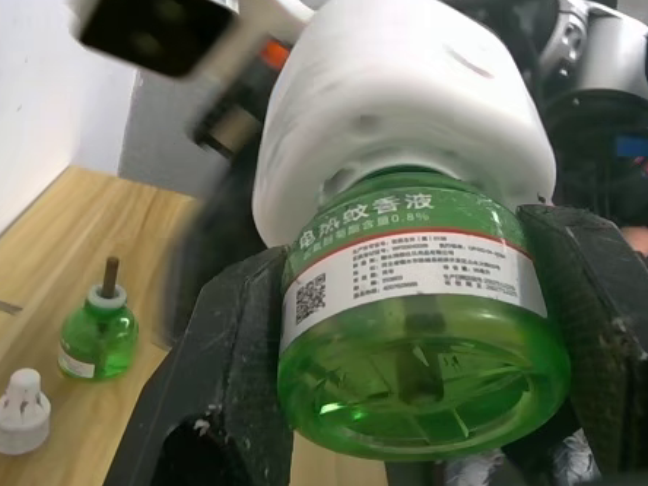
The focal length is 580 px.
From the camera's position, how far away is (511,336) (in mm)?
72

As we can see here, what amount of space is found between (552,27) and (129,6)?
0.210m

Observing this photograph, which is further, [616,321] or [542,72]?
[542,72]

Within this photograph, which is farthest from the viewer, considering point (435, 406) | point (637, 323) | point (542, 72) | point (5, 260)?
point (5, 260)

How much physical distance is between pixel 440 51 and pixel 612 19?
0.786 ft

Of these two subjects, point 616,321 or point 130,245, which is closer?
point 616,321

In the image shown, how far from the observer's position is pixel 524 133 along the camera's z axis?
9.9cm

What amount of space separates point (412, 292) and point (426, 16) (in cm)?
6.4

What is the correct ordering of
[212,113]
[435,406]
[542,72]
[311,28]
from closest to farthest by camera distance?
[435,406]
[311,28]
[212,113]
[542,72]

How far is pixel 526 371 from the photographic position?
0.249ft

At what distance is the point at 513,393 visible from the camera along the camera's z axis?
8.2cm

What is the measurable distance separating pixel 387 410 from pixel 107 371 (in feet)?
0.970

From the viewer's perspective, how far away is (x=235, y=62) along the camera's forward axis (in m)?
0.187

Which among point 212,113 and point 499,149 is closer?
point 499,149

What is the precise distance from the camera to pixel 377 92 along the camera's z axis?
0.093 meters

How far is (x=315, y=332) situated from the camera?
0.075 m

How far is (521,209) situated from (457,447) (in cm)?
4.0

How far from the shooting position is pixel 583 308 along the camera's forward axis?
0.069 metres

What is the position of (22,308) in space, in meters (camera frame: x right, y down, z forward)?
(-0.188, 0.041, 0.372)

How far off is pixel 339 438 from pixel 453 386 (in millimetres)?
20

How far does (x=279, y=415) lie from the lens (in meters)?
0.082

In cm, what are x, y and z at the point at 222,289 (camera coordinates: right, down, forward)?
(-1.4, 0.7, 8.3)

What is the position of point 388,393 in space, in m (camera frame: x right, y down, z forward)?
(0.009, 0.021, 0.080)
